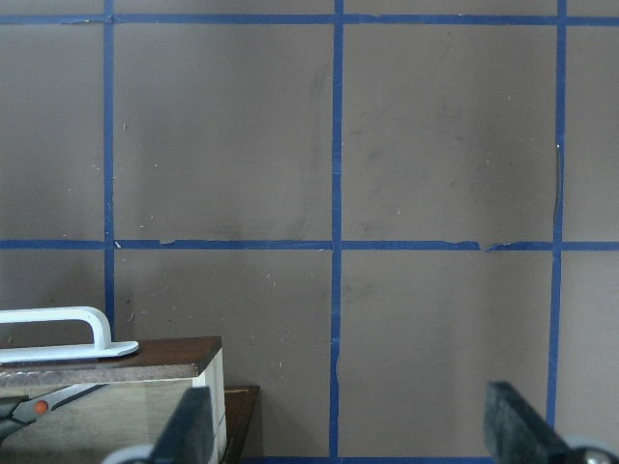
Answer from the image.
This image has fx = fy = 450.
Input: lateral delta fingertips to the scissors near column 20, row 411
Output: 24.7cm to the left
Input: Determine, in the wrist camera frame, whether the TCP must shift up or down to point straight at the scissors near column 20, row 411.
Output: down
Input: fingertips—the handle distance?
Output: ~27.9cm
